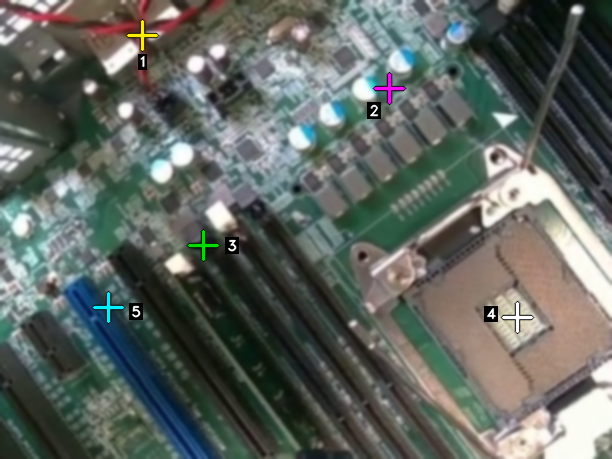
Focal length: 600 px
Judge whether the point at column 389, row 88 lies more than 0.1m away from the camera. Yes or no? Yes
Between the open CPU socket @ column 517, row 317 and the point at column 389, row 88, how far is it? Approx. 0.090m
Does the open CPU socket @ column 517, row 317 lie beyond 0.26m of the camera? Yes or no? No
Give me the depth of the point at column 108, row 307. Approx. 0.211m
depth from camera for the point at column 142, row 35 Approx. 0.196m
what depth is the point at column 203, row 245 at Approx. 0.197m
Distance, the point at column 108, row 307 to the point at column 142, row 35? Approx. 0.095m
